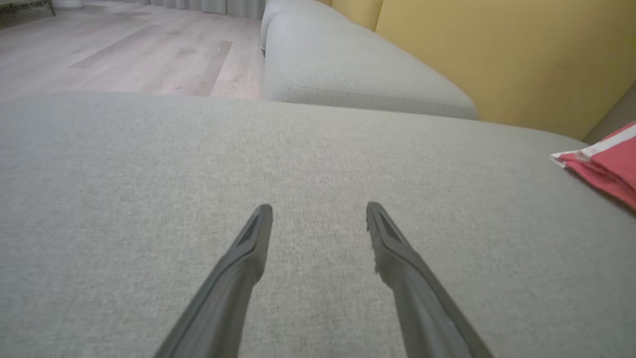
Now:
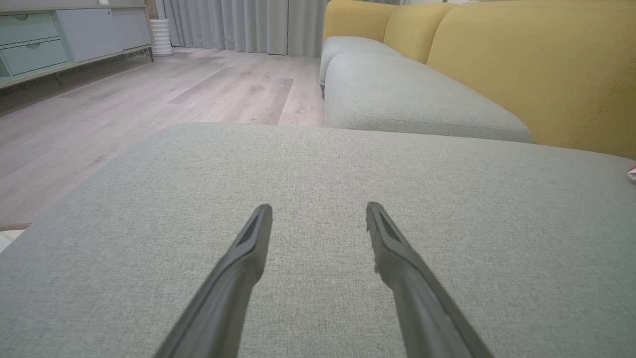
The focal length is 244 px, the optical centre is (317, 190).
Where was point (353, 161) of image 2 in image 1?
[267, 149]
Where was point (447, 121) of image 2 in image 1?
[394, 94]
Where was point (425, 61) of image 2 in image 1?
[374, 28]
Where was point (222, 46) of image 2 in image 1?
[147, 1]
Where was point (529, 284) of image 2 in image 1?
[497, 333]
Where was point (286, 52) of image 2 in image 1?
[225, 12]
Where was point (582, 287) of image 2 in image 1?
[558, 324]
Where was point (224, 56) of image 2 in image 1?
[149, 13]
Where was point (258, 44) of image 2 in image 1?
[191, 1]
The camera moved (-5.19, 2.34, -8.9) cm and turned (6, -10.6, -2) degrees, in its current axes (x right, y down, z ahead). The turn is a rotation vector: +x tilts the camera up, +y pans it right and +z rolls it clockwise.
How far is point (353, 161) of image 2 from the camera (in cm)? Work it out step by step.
In image 1: (267, 149)
Lens distortion: small
Without the rotation = (267, 149) rotated by (-6, 10.6, 2) degrees = (314, 175)
Parallax in x = 314 - 353 = -39 px
Pixels from centre = 314 - 317 = -3 px
Depth = (focal length × move right - pixels from centre × move ahead) / parallax = (244 × (-5.19) - (-3) × (-8.9)) / (-39) = (-1266.36 - 26.7) / (-39) = -1293.06 / (-39) = 33.2 cm
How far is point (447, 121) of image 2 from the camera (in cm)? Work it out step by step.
In image 1: (394, 94)
Lens distortion: small
Without the rotation = (394, 94) rotated by (-6, 10.6, 2) degrees = (447, 120)
Parallax in y = 120 - 121 = -1 px, too small to triangulate
Depth ≈ 64.2 cm
